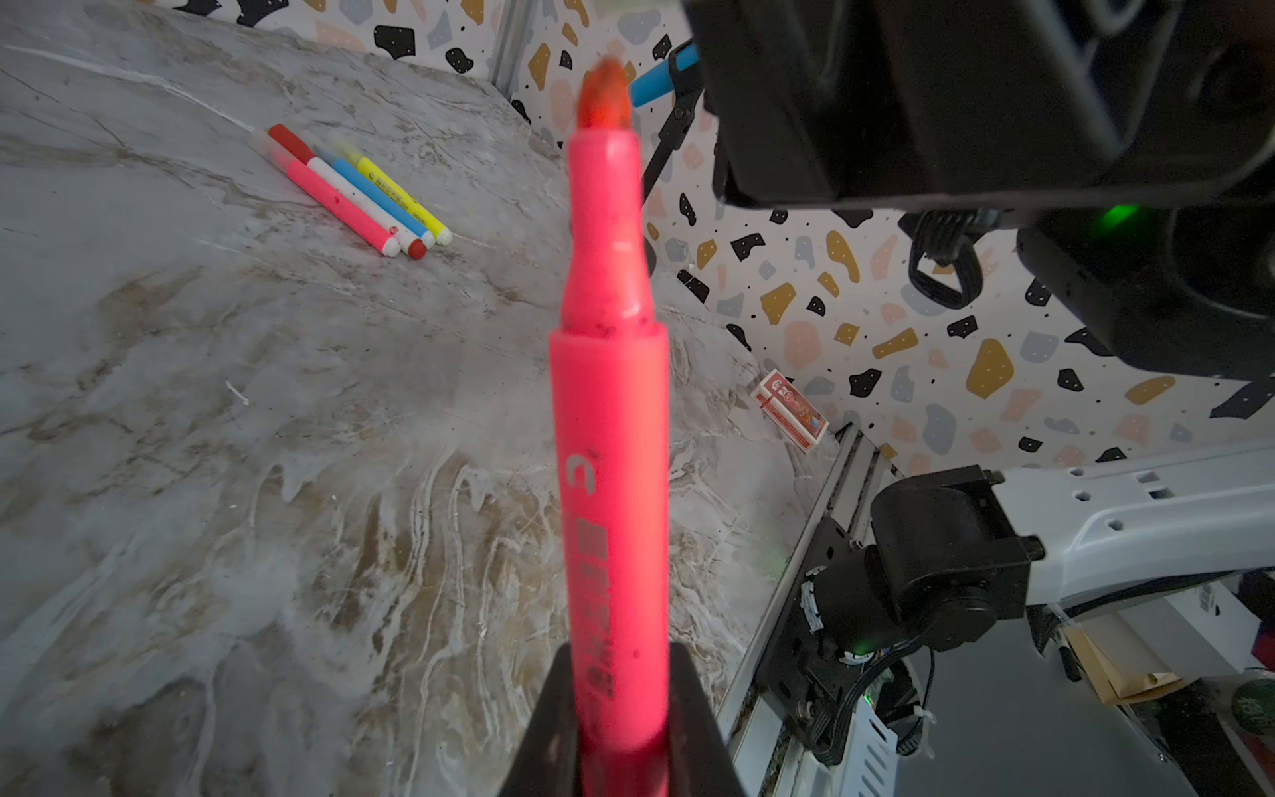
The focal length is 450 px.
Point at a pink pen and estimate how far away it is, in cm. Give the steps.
Pixel: (374, 234)
Endpoints: (250, 133), (398, 253)
Apparent size = √((398 − 250)² + (253 − 133)²) = 191 px
Physical size ≈ 14.1 cm
Depth = focal length × physical size / apparent size = 450 × 14.1 / 191 = 33.2 cm
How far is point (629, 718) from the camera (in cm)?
6.2
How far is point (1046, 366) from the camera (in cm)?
49.0
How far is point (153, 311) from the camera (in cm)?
24.5
